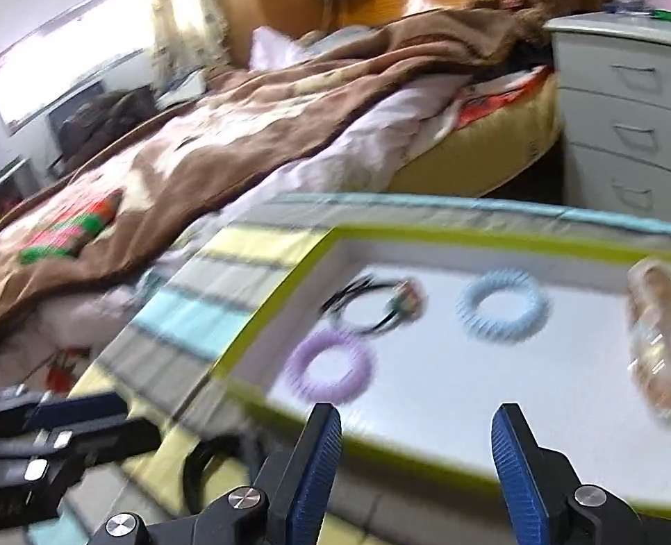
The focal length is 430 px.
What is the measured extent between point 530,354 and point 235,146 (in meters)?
0.834

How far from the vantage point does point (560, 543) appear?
0.057m

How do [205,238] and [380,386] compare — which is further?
[205,238]

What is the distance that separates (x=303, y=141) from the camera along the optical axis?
831 millimetres

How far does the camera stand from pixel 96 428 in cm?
14.8

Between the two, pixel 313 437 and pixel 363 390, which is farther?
pixel 363 390

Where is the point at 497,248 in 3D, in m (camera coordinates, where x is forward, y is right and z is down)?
(0.259, 0.103, -0.016)

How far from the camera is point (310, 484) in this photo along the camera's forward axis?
83 millimetres

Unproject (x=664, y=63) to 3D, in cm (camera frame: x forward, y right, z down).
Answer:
(57.6, 60.9, -43.6)

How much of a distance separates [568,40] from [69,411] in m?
1.024

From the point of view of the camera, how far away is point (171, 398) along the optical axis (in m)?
0.280

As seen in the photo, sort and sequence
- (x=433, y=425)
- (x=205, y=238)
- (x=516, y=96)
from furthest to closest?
(x=516, y=96) > (x=205, y=238) > (x=433, y=425)

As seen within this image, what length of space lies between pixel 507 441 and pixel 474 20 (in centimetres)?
118.0

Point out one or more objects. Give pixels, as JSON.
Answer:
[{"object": "black hair tie", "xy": [370, 300]}, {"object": "black band", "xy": [207, 460]}, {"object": "blue spiral tie", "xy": [502, 305]}, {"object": "purple spiral tie", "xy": [331, 365]}]

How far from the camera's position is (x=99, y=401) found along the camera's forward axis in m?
0.197

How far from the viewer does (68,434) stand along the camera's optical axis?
135mm

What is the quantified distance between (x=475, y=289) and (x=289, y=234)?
0.204 meters

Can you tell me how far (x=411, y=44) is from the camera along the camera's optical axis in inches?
40.63
